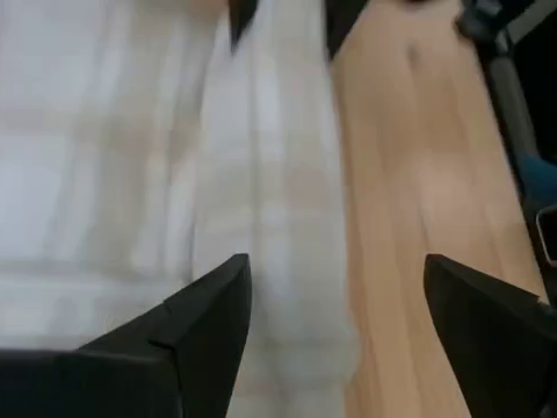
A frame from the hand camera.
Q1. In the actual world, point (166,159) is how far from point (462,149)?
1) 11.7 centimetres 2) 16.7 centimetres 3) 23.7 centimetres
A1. 3)

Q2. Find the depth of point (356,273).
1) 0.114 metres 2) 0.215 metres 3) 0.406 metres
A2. 2)

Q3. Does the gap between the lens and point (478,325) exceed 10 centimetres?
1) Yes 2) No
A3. 2)

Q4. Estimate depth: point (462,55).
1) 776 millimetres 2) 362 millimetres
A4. 2)

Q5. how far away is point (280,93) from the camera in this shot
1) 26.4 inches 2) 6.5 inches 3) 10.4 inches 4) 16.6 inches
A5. 2)

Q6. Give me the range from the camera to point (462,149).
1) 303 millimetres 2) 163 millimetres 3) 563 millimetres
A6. 1)

